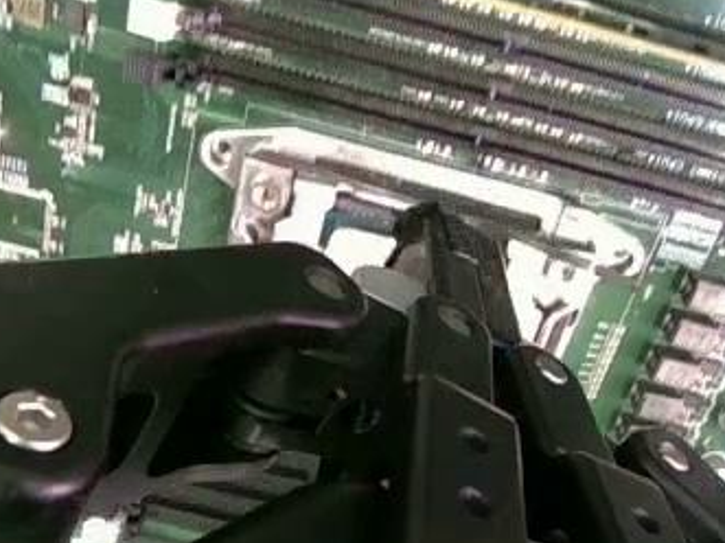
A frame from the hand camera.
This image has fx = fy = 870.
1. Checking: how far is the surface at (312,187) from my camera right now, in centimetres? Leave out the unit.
19.3
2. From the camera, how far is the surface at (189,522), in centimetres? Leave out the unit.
24.5
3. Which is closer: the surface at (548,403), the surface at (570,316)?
surface at (548,403)
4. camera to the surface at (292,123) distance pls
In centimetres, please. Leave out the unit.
19.4
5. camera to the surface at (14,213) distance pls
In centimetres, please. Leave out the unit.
21.0
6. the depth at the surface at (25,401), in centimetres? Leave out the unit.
7.5
